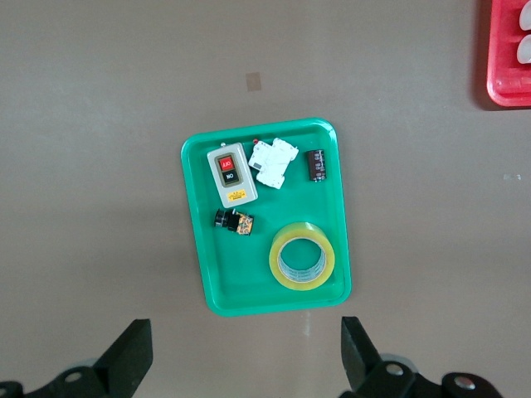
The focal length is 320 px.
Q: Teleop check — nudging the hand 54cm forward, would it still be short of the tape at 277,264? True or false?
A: false
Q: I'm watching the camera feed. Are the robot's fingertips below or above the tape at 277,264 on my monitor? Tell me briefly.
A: The robot's fingertips appear below the tape at 277,264 in the 2D image.
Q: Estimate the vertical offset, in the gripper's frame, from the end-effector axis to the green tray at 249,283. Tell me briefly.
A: It's 12.6cm down in the gripper's frame.
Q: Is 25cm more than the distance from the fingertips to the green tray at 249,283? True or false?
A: false
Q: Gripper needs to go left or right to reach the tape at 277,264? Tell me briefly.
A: Looks like right.
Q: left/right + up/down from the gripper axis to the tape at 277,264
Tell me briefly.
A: Go 2.5cm right and 7.4cm down.
